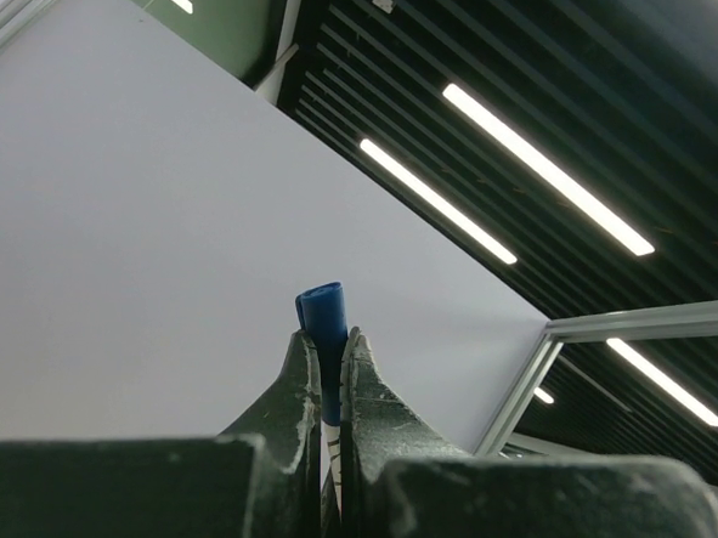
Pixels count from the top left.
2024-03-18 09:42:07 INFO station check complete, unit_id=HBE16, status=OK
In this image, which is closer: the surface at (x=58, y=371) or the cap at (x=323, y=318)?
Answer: the cap at (x=323, y=318)
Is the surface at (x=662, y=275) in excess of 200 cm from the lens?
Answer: yes
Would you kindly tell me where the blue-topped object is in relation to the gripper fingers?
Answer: It is held between the two gripper fingers.
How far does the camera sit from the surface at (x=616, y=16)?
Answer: 167.3 cm
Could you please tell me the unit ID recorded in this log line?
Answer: HBE16
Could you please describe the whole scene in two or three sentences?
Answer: Two dark gripper fingers hold a slim upright object with a blue top and a white part below it. Behind it is a large, plain pale panel with a light-coloured frame. Above, a dark slatted ceiling has several long, bright lights.
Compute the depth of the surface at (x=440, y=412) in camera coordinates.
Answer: 86.9 cm
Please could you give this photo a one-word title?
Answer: Gripping
